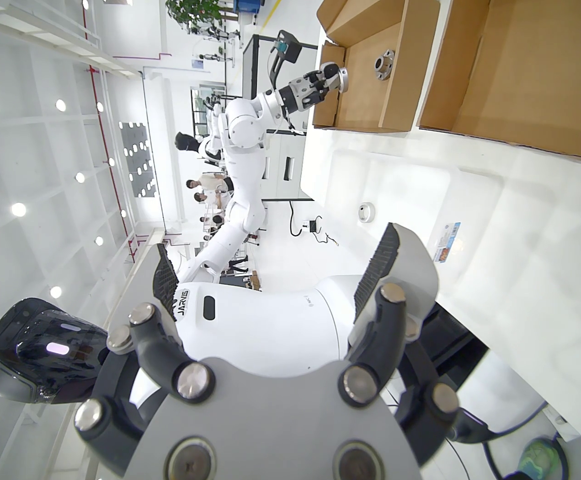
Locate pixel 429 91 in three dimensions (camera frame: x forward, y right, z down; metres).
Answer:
(0.291, 0.190, -0.204)

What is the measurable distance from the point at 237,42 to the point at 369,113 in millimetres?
5416

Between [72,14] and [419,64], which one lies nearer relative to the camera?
[419,64]

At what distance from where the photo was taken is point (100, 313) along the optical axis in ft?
14.281

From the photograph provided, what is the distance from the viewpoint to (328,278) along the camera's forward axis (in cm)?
59.3

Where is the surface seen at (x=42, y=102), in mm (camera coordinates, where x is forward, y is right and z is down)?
(2932, -3981, -2208)

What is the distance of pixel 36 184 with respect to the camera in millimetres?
2952

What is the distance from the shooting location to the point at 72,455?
2497 mm

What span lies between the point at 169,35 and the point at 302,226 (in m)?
5.110

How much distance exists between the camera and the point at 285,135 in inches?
42.20

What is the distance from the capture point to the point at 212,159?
6.552ft

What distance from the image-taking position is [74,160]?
373.4cm

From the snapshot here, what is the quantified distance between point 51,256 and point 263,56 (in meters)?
4.619

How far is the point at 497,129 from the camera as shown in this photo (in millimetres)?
273

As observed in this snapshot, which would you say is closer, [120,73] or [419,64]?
[419,64]

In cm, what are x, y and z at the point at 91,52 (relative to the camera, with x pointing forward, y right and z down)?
(326.4, -348.9, -329.6)

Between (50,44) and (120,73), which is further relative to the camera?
(120,73)

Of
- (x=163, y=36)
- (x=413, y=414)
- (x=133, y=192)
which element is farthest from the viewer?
(x=133, y=192)

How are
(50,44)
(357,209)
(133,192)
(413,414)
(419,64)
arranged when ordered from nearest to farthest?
(413,414), (419,64), (357,209), (50,44), (133,192)

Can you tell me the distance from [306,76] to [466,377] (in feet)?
3.230

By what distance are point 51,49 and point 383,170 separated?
563.0cm

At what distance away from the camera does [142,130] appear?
4805 millimetres
